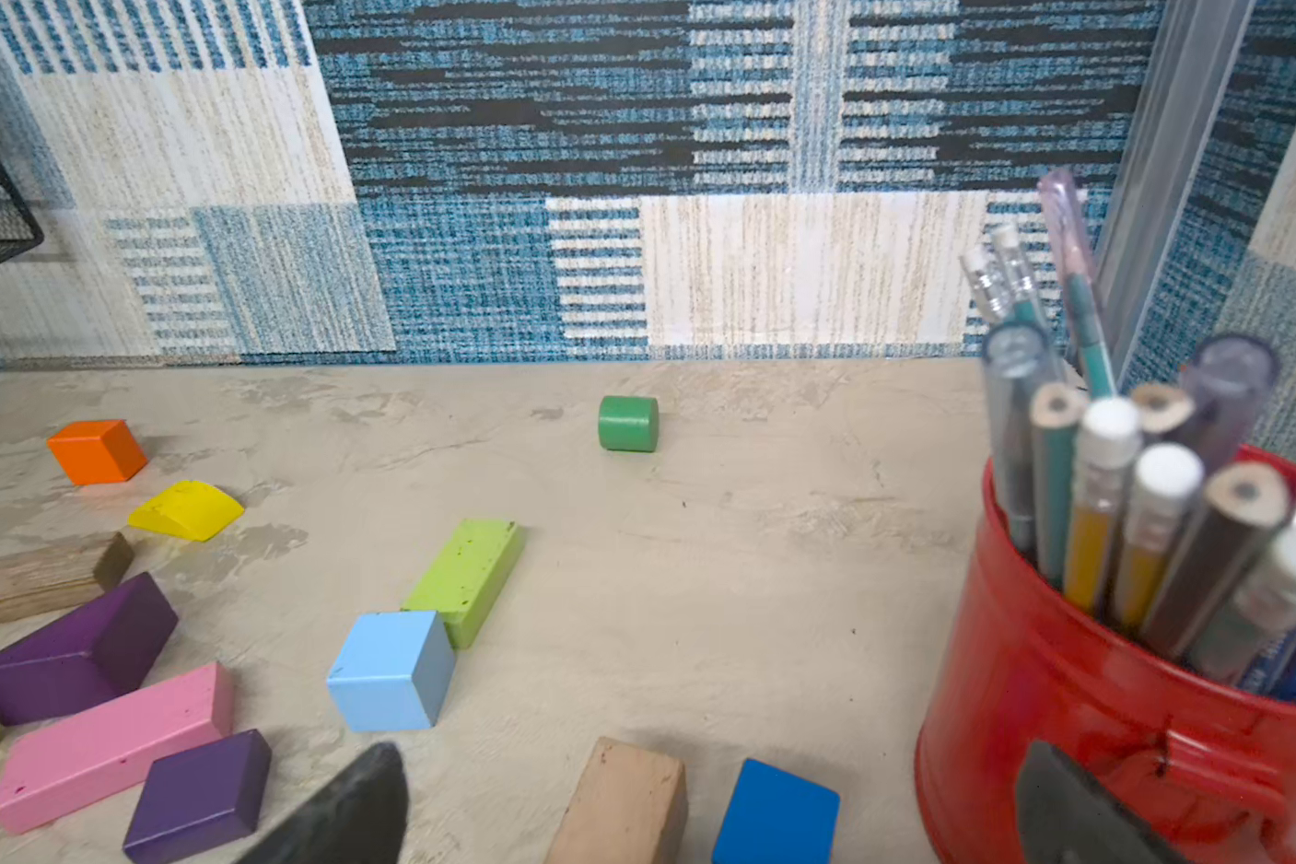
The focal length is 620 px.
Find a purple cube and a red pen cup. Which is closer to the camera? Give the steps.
Purple cube: at (197, 798), depth ≈ 19.9 cm
Red pen cup: at (1180, 710), depth ≈ 11.3 cm
Compare the depths: 11.3 < 19.9
Answer: red pen cup
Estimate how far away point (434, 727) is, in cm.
23.5
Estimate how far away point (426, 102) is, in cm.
43.1
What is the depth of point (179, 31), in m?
0.41
